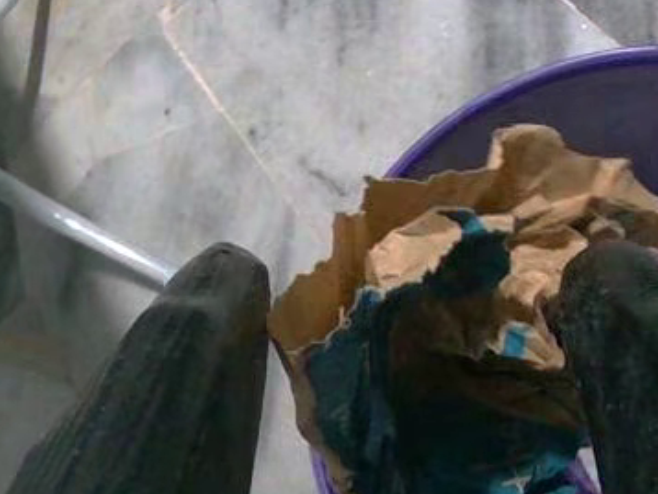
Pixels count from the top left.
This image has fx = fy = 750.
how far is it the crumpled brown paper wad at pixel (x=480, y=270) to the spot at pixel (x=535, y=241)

~1 cm

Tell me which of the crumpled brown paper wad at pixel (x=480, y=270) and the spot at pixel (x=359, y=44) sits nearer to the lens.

The crumpled brown paper wad at pixel (x=480, y=270)

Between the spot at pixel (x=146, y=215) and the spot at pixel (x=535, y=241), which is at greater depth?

The spot at pixel (x=146, y=215)

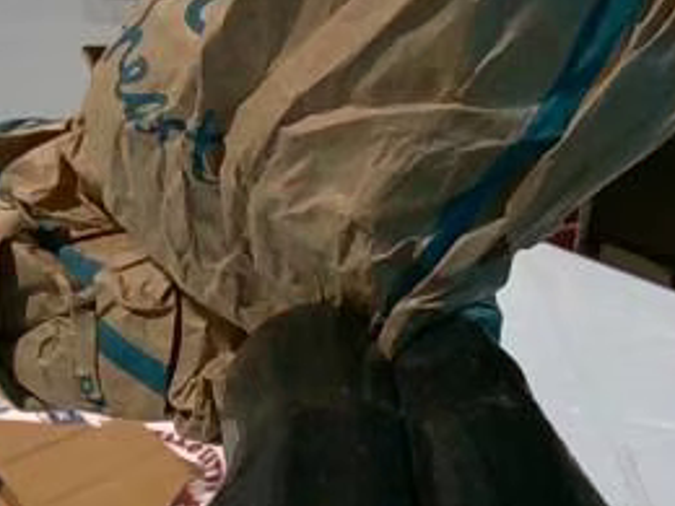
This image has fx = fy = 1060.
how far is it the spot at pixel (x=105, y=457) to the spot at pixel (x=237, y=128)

~28 cm

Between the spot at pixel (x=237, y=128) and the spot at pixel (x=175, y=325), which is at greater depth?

The spot at pixel (x=175, y=325)

